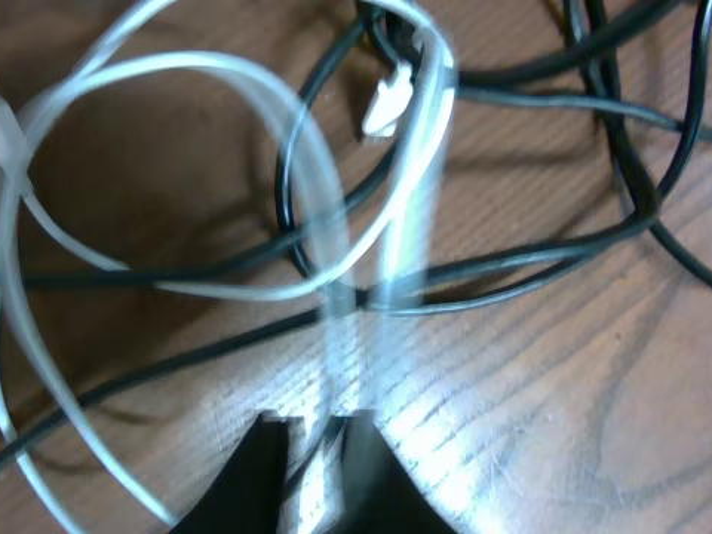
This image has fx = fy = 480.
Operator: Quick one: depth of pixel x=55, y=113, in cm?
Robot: 12.7 centimeters
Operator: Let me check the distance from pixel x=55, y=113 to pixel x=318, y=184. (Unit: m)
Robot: 0.077 meters
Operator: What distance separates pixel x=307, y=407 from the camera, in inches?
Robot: 5.9 inches
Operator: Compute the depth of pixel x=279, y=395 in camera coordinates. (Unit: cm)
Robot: 14.8 centimeters
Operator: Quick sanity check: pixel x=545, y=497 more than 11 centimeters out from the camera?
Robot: yes
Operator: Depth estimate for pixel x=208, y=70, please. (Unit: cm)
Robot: 13.8 centimeters
